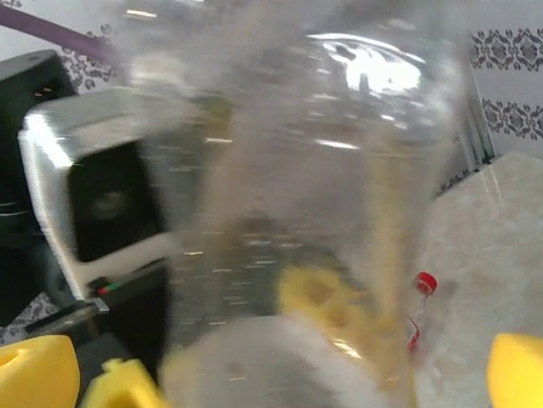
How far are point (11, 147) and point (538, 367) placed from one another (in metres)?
0.187

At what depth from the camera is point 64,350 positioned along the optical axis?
9.1cm

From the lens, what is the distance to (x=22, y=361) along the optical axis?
80mm

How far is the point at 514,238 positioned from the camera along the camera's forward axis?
0.690 meters

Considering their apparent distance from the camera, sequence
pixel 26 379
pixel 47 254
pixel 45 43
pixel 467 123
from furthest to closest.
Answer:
pixel 467 123
pixel 45 43
pixel 47 254
pixel 26 379

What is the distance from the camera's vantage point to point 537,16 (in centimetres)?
65.9

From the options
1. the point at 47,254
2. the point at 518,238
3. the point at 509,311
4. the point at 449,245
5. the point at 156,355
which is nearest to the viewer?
the point at 156,355

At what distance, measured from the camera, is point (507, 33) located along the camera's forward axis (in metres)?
0.725

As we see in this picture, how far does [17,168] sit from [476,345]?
0.550 m

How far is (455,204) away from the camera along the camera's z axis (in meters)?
0.819

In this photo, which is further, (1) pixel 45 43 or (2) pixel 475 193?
(2) pixel 475 193

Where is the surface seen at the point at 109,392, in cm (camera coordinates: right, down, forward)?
(-4.1, 4.8, 12.4)

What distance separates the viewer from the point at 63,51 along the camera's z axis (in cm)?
65.5

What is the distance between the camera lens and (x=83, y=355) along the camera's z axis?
0.135 metres

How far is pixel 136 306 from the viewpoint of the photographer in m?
0.152

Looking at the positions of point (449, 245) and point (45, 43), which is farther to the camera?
point (449, 245)

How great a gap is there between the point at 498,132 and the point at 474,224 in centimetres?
23.1

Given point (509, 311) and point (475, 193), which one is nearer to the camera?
point (509, 311)

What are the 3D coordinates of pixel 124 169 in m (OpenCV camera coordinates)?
(-0.039, -0.009, 0.126)

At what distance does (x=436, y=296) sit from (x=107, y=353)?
60.5cm

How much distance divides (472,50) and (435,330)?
49.6 cm

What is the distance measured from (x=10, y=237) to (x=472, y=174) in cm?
90.3

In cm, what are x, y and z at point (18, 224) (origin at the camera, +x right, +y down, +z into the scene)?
(-10.7, 0.8, 20.3)
